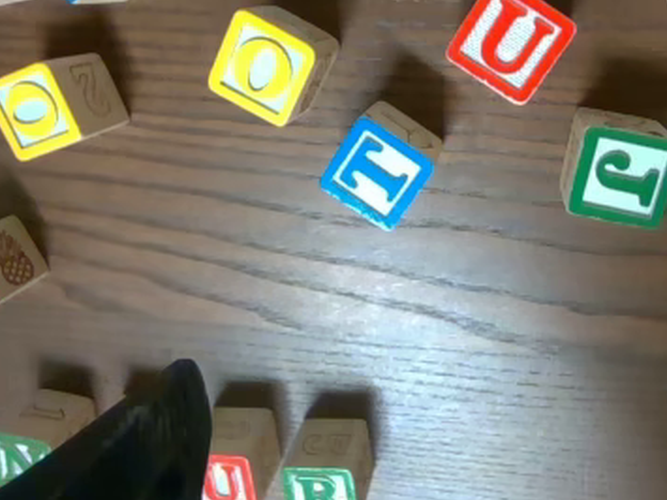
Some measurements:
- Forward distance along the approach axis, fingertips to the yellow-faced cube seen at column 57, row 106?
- around 13.0 cm
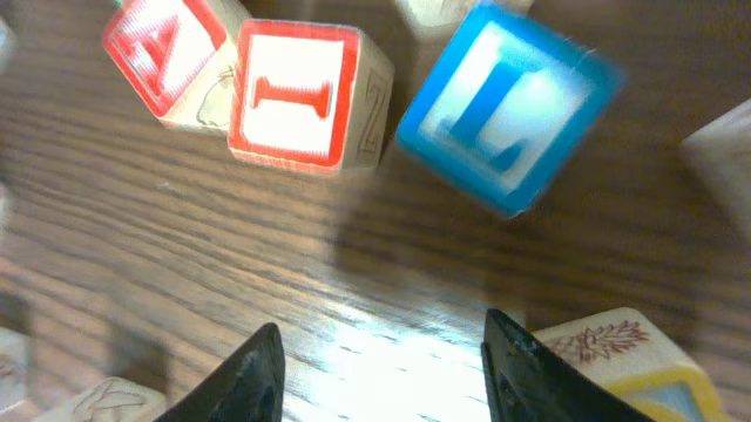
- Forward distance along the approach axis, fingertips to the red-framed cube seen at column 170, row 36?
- around 2.9 cm
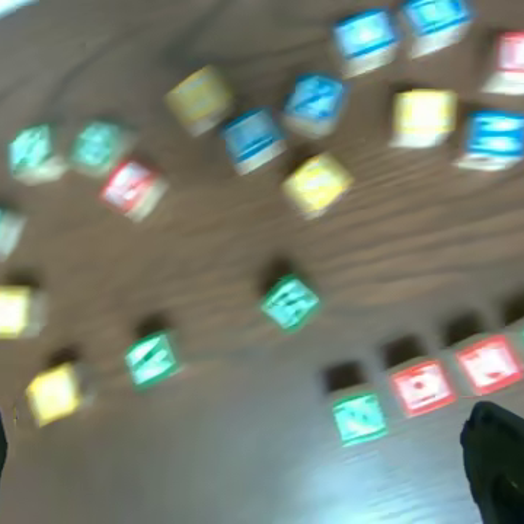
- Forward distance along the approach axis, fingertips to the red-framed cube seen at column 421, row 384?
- around 17.1 cm
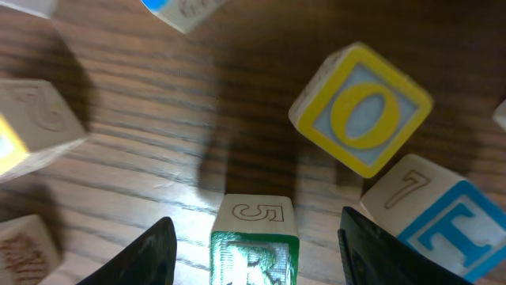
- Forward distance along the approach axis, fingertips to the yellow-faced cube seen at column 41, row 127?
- around 1.4 cm
